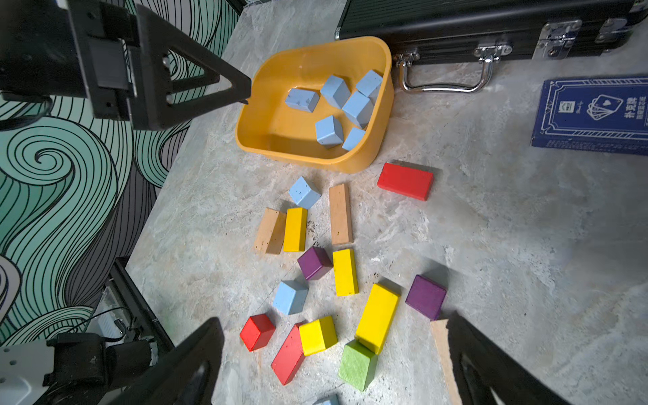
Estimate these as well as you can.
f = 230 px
Only counting the approach direction, the blue cube @ 291,291 is forward of the fingertip plane by 14.6 cm.
Measured in the wrist cam image, the yellow tub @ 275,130's vertical distance from the end effector's aim line is 0.9 cm up.
The blue cube @ 291,291 is positioned to the gripper's left.
The distance separating the red wooden block @ 403,180 from the fingertips is 21.0 cm.
The side of the gripper that the yellow tub is on is the left.
